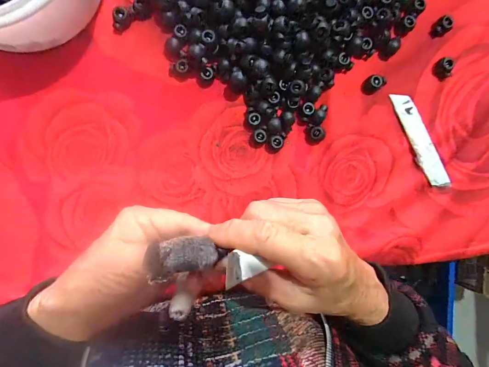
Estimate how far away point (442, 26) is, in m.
0.274
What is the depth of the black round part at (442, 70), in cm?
28.0
